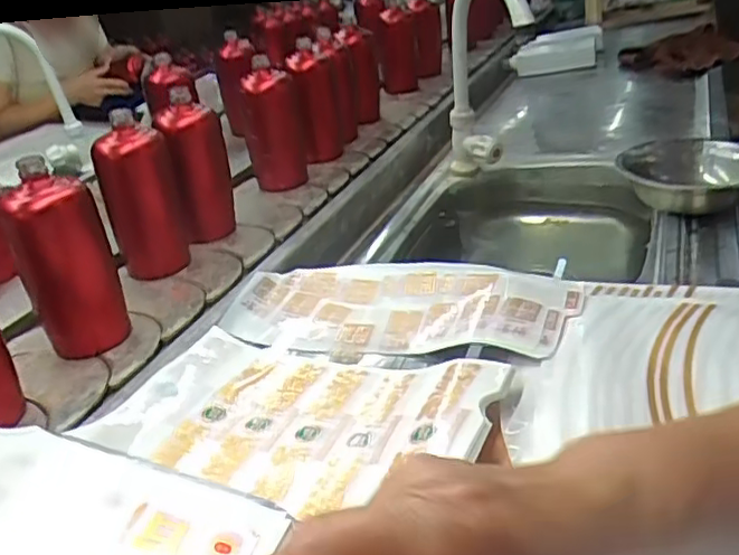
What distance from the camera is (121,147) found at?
779 millimetres

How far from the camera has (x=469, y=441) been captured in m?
0.467

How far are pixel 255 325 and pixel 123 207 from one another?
23.6cm

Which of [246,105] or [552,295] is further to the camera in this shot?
[246,105]

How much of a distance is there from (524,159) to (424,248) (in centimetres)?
24.3

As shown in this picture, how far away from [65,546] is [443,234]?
66.4cm

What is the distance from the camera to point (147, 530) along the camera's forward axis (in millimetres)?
408

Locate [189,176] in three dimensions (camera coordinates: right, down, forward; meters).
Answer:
(-0.228, -0.128, 0.873)

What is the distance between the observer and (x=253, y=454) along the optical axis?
53.9cm

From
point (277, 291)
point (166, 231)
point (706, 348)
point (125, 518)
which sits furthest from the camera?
point (166, 231)

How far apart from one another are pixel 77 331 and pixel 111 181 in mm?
194

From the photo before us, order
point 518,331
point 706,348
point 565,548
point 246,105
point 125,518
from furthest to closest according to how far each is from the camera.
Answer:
point 246,105 → point 518,331 → point 706,348 → point 125,518 → point 565,548

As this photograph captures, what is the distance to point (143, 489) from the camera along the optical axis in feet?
1.418

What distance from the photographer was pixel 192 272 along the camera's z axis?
2.765 ft

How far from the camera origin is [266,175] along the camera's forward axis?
44.98 inches

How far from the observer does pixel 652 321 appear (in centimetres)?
58.7

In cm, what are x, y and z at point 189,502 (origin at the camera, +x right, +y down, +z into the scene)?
(-10.7, 13.4, 41.0)

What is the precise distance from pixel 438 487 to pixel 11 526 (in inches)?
14.61

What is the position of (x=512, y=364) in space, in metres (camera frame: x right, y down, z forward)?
(0.116, 0.070, 0.558)

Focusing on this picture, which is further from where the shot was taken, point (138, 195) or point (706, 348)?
point (138, 195)

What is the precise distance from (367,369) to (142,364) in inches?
8.47

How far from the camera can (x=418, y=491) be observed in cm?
18.9

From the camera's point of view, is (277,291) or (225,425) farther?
(277,291)
